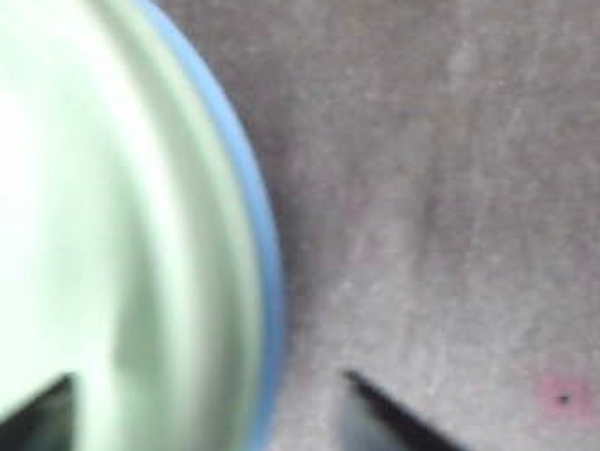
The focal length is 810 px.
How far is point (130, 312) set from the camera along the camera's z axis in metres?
0.15

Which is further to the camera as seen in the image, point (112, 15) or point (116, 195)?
point (116, 195)

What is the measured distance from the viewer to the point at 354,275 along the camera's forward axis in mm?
176

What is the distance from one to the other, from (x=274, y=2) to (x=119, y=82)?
75mm

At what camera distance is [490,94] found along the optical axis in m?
0.17

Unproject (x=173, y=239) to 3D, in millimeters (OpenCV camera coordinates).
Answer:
(-17, 2, 112)

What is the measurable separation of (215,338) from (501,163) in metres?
0.08

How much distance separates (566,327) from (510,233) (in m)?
0.02

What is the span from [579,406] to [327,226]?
0.06m

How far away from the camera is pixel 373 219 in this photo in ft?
0.57

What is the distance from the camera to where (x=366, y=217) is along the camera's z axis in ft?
0.58

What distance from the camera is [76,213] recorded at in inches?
6.43

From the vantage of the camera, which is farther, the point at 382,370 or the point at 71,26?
the point at 382,370

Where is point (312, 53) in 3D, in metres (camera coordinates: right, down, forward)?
(0.003, -0.037, 0.177)

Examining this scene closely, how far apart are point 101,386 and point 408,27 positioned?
97 millimetres

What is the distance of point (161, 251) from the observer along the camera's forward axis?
0.11 m

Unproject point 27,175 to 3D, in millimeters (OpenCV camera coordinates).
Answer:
(-57, -11, 167)

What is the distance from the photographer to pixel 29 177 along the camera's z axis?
0.17 m

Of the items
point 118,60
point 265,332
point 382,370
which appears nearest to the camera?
point 118,60

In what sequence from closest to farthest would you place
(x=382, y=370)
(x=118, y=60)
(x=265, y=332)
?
(x=118, y=60)
(x=265, y=332)
(x=382, y=370)

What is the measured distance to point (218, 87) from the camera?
0.18 m

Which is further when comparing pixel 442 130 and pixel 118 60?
pixel 442 130

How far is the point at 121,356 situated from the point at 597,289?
0.309ft
